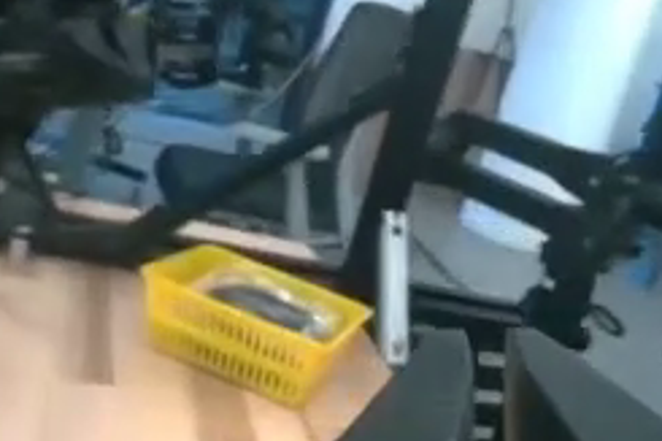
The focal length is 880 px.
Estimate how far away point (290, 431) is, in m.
0.651
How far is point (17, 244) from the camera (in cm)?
77.1
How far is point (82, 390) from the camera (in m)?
0.608
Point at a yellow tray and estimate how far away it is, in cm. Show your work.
Location: (212, 334)
Opposite edges: (148, 281), (332, 358)
Size in the image = sqrt((332 - 148)^2 + (358 - 281)^2) = 199 px
Actual size: about 15.8 cm
Distance = focal length * actual size / size in the image = 880 * 15.8 / 199 = 69.9 cm
